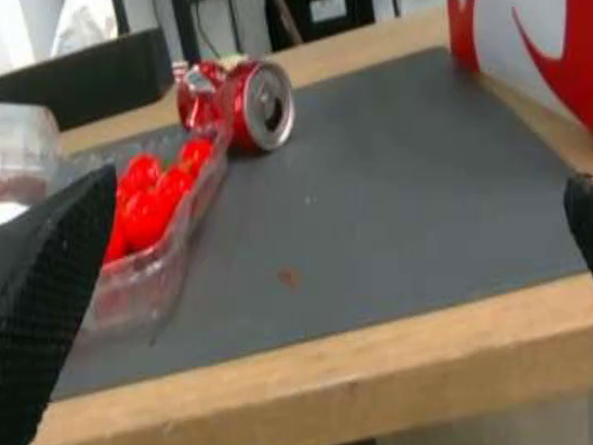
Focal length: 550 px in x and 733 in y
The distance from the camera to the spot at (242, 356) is 24.3 centimetres.
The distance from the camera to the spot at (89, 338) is 28.0 centimetres.
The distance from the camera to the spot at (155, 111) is 71.2 centimetres.
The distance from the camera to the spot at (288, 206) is 35.2 centimetres.
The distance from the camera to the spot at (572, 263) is 22.9 centimetres.
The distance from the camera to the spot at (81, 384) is 25.6 centimetres.
